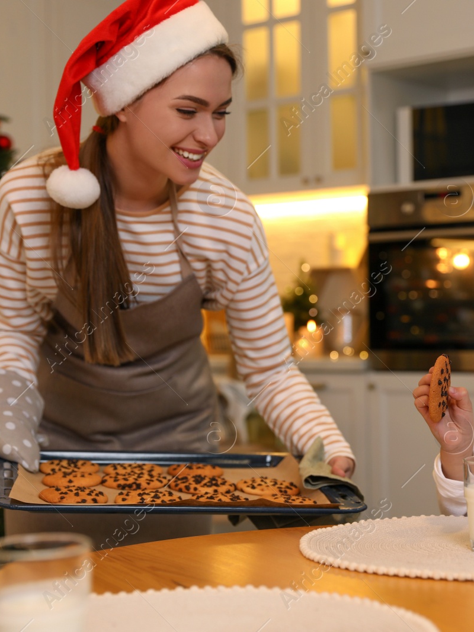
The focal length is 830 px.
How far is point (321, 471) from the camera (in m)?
1.255
